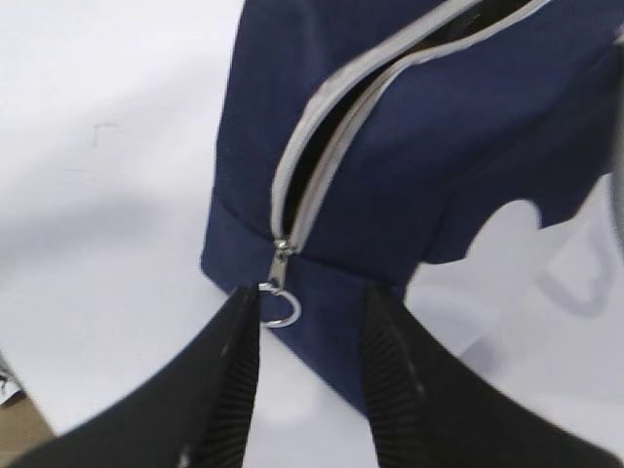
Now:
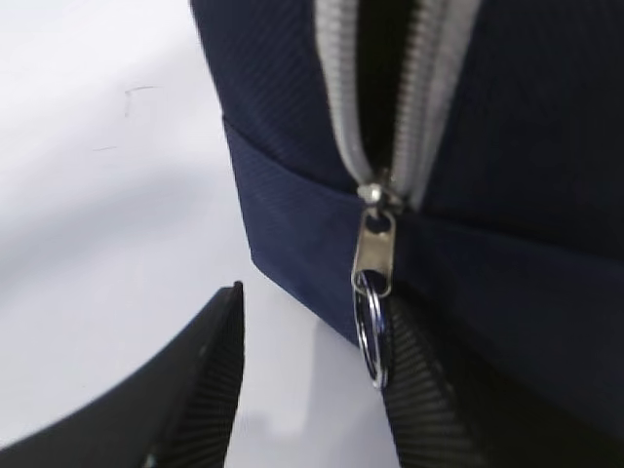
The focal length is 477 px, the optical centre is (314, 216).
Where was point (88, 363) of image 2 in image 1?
[70, 324]
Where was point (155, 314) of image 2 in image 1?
[118, 297]
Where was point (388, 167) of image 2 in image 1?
[289, 233]
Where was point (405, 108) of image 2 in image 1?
[299, 216]
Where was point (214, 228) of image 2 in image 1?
[162, 243]
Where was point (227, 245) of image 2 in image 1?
[172, 256]
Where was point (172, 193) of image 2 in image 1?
[130, 213]
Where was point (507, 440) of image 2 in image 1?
on the gripper
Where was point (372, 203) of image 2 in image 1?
[280, 248]
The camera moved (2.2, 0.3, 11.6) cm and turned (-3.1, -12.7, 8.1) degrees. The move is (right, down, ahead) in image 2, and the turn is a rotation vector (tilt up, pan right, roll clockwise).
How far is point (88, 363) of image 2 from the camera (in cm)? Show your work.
Same point in image 1: (70, 324)
Lens distortion: small
With the camera's turn undone = (70, 324) rotated by (3.1, 12.7, -8.1) degrees = (207, 313)
Disparity in x = 207 - 88 = 119 px
Pixels from centre = 207 - 314 = -107 px
Depth = (focal length * move right - pixels from centre * move ahead) / disparity = (477 * 2.2 - (-107) * 11.6) / 119 = (1049.4 - (-1241.2)) / 119 = 2290.6 / 119 = 19.2 cm
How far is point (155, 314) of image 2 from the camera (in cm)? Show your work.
Same point in image 1: (118, 297)
Lens distortion: small
With the camera's turn undone = (118, 297) rotated by (3.1, 12.7, -8.1) degrees = (244, 284)
Disparity in x = 244 - 155 = 89 px
Pixels from centre = 244 - 314 = -70 px
Depth = (focal length * move right - pixels from centre * move ahead) / disparity = (477 * 2.2 - (-70) * 11.6) / 89 = (1049.4 - (-812)) / 89 = 1861.4 / 89 = 20.9 cm
